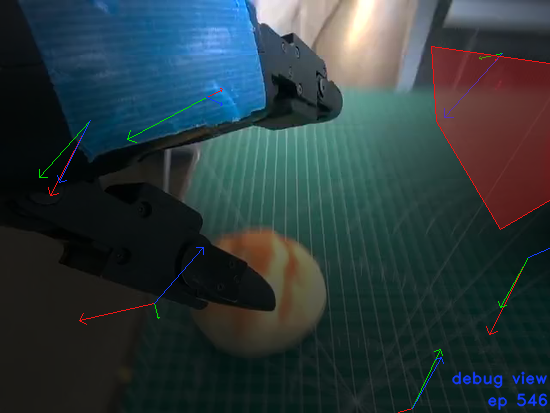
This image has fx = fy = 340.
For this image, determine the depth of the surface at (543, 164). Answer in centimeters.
32 cm.
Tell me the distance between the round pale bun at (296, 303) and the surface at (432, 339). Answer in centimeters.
9 cm.
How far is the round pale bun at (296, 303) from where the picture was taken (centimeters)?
18 cm.
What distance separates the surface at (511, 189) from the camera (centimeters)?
29 cm.
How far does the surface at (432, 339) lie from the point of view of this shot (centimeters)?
20 cm.
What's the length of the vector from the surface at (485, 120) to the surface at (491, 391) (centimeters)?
29 cm.
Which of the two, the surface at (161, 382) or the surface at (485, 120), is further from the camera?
The surface at (485, 120).
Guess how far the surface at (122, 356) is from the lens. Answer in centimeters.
19 cm.
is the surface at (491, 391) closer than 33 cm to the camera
Yes.
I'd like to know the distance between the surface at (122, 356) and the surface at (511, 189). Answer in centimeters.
33 cm.
